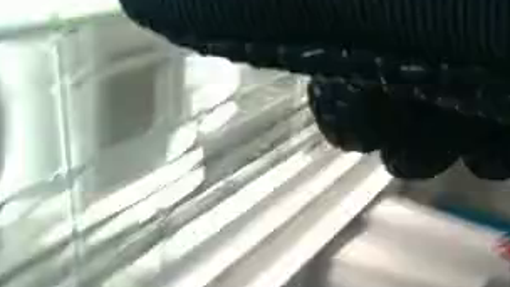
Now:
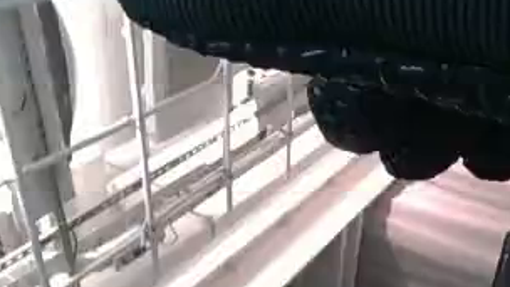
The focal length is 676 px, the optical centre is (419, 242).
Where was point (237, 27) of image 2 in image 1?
on the gripper
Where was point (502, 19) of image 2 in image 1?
on the gripper
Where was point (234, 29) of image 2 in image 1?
on the gripper
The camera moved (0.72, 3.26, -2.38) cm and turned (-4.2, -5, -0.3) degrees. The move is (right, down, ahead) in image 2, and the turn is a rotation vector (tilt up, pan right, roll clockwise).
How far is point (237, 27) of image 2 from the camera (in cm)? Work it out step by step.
Same point in image 1: it moves with the camera, so can't triangulate
Depth ≈ 7.5 cm
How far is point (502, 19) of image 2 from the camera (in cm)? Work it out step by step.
Same point in image 1: it moves with the camera, so can't triangulate
Depth ≈ 6.2 cm
